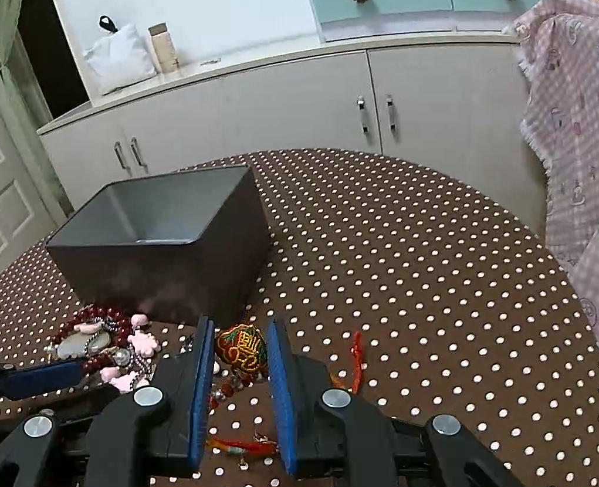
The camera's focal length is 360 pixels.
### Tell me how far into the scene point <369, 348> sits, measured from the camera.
~7.3 inches

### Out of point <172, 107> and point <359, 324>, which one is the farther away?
Point <172, 107>

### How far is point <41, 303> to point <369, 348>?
~11.2 inches

